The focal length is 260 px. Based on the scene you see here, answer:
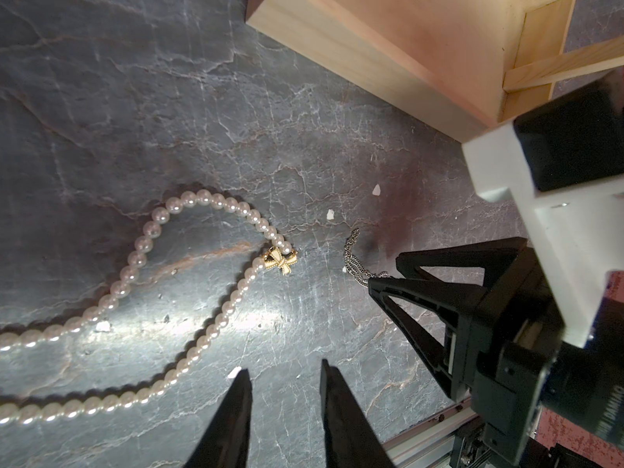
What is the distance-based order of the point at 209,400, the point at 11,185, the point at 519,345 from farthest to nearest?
the point at 209,400 > the point at 519,345 > the point at 11,185

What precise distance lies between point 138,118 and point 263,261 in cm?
9.2

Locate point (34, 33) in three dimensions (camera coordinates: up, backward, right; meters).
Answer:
(0.070, -0.088, -0.104)

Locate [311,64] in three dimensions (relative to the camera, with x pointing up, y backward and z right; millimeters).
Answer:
(96, -159, -1)

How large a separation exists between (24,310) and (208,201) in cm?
8.6

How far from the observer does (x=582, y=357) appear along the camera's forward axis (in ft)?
0.404

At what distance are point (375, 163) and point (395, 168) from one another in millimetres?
23

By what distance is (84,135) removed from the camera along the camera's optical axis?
102mm

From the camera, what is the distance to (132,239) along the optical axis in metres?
0.118

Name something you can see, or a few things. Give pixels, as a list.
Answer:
- pearl necklace (176,283)

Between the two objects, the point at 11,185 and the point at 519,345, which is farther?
the point at 519,345

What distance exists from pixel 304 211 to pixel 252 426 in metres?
0.141

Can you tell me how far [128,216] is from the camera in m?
0.115

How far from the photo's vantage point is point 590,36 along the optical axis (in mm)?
422

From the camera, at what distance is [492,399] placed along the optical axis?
0.416ft

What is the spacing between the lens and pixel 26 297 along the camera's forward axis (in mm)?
98

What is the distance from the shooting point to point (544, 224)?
0.370ft

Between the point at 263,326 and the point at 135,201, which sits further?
the point at 263,326
